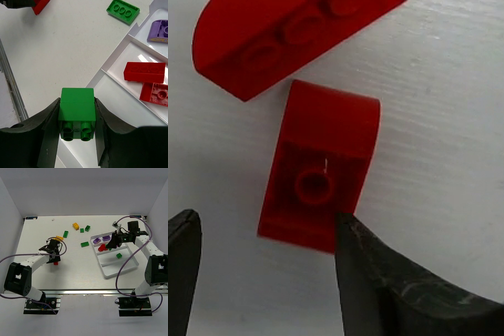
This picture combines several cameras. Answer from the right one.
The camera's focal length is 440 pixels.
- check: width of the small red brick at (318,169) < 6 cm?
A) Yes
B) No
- A
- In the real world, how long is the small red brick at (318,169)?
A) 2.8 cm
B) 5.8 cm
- B
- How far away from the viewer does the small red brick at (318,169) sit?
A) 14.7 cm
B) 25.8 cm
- A
